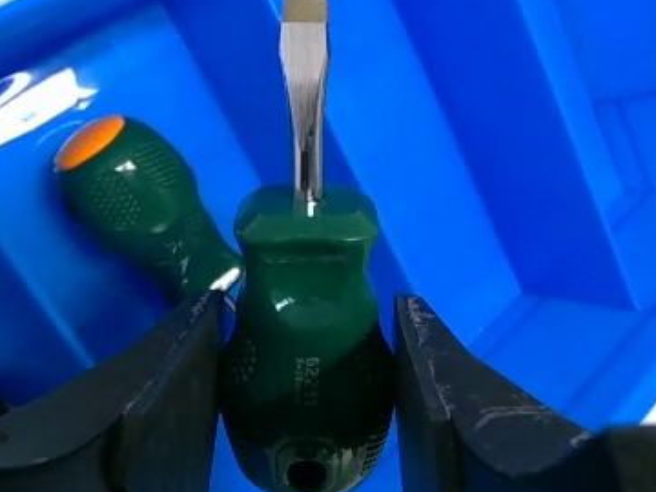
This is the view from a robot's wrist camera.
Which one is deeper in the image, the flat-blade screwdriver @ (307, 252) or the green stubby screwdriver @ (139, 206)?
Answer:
The green stubby screwdriver.
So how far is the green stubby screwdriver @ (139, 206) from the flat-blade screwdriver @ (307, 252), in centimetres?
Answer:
7.6 centimetres.
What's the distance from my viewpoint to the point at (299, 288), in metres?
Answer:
0.126 metres.
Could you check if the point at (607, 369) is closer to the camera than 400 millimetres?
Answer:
Yep.
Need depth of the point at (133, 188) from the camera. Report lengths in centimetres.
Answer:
18.3 centimetres.
